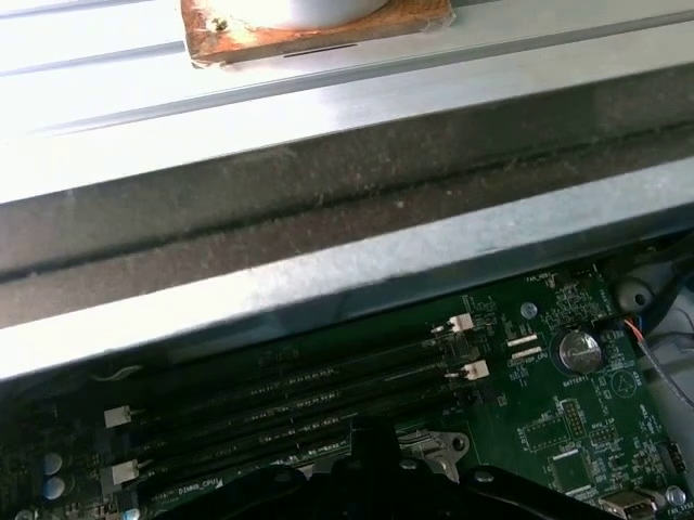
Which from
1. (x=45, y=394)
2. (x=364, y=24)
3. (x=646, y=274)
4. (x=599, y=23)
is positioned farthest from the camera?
(x=599, y=23)

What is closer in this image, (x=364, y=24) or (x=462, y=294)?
(x=462, y=294)

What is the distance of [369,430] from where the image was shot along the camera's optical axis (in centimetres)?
12.5

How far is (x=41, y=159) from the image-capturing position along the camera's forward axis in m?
0.224

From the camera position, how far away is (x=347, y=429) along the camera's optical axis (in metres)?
0.182

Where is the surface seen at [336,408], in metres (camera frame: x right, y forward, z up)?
(-0.005, 0.183, -0.062)

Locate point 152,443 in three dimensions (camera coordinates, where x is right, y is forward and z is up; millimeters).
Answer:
(-79, 172, -72)

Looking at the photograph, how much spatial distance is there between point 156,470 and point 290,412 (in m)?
0.057

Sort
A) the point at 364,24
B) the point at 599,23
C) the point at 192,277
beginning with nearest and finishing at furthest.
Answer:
the point at 192,277, the point at 364,24, the point at 599,23

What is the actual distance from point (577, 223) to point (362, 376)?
14.7 cm

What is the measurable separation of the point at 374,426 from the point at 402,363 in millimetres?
65

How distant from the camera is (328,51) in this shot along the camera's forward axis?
0.250 m

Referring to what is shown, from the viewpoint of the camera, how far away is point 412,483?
0.101 metres

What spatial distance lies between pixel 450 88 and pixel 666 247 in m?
0.141

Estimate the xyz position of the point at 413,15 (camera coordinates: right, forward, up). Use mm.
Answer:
(39, 252, 148)

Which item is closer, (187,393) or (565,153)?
(565,153)

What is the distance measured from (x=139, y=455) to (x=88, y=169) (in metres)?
0.149

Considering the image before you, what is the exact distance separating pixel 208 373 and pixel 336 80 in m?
0.174

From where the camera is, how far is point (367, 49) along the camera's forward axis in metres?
0.253

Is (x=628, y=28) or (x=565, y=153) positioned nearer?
(x=565, y=153)

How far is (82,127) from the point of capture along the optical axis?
0.230 meters

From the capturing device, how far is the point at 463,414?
189 mm

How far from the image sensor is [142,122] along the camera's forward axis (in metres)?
0.233
